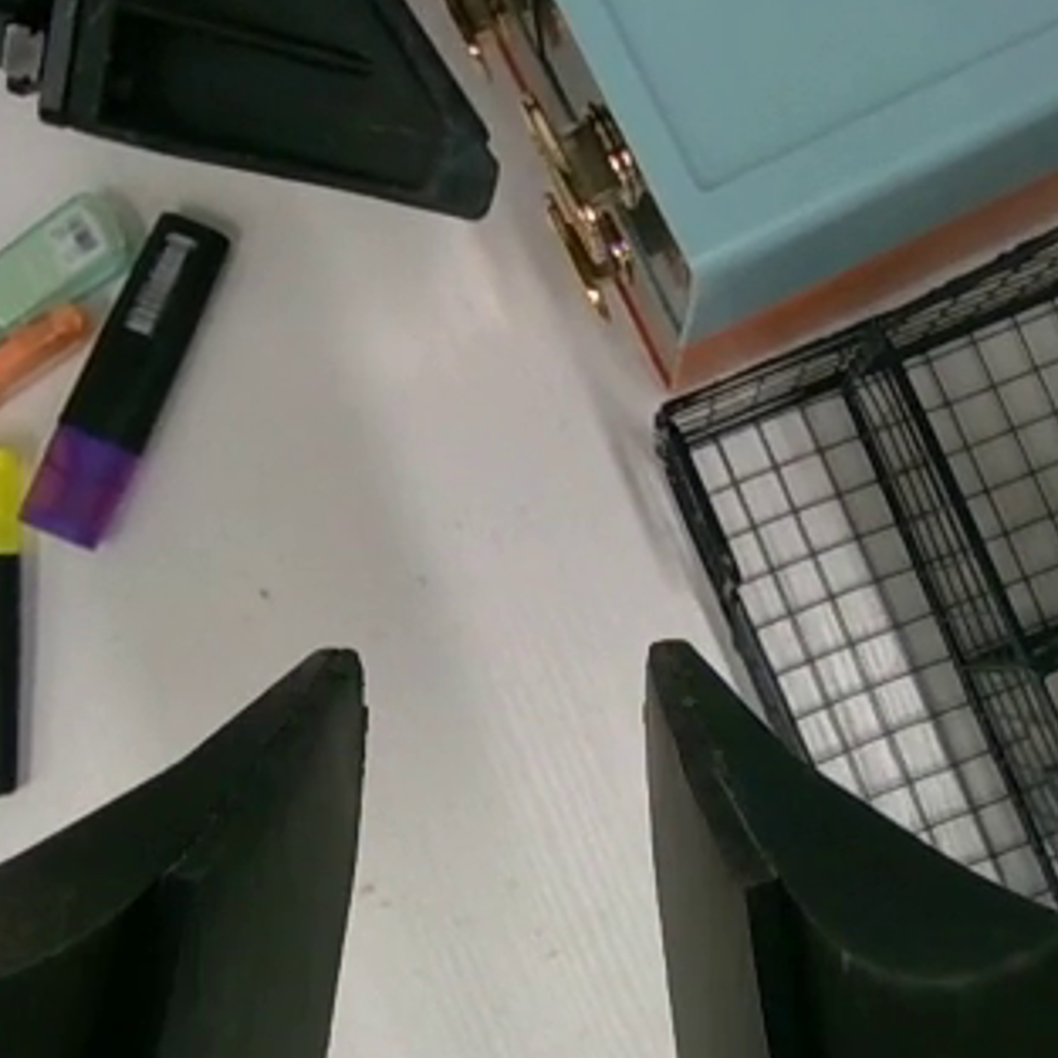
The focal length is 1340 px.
Where would the purple cap at (82, 478) land, bottom or top, once the image is given a quarter-turn clockwise?
=> Top.
To drag the purple cap at (82, 478) toward the middle of the image, which side of it do you hold, left or right?
=> Right.
